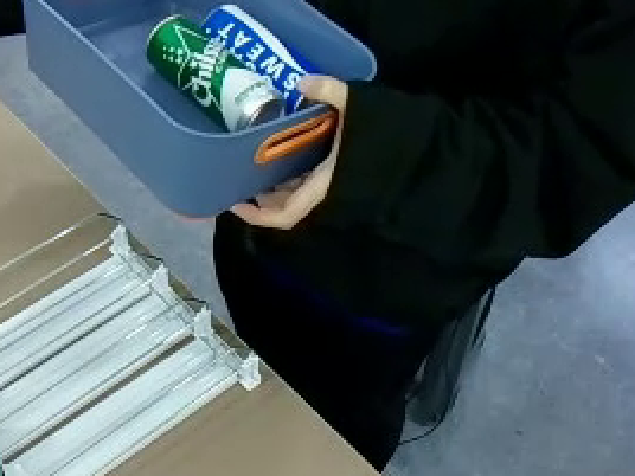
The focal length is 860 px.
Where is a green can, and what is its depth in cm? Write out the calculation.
Location: (193, 58)
Endpoints: (194, 100), (233, 55)
Apparent size = √((233 − 194)² + (100 − 55)²) = 60 px
True size ≈ 4.9 cm
Distance = focal length × true size / apparent size = 860 × 4.9 / 60 = 70.2 cm
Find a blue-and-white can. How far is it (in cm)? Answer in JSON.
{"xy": [249, 39], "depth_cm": 68.7}
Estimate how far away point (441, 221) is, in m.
0.66
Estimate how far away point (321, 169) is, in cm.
62.7
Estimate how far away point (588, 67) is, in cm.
63.7
